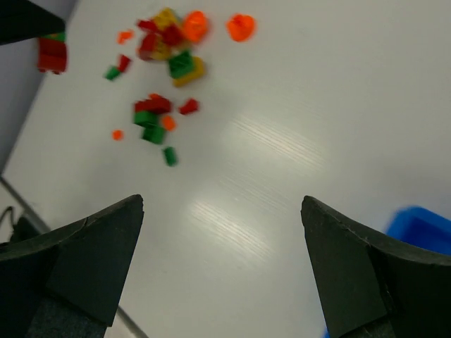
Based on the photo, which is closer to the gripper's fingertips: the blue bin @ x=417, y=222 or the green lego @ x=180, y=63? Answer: blue bin
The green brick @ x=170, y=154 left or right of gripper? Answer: left
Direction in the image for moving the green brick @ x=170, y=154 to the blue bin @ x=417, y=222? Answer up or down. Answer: down
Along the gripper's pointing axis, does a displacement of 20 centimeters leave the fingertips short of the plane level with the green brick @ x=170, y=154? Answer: Yes.
